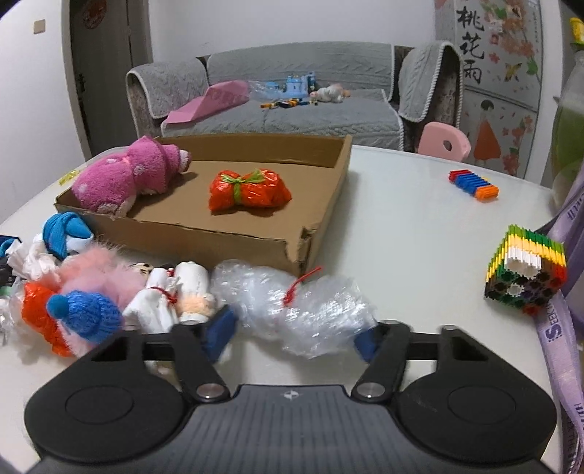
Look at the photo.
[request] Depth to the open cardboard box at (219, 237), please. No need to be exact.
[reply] 14 centimetres
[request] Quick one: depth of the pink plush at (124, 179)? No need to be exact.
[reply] 22 centimetres
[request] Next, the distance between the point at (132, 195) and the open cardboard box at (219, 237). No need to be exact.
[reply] 16 centimetres
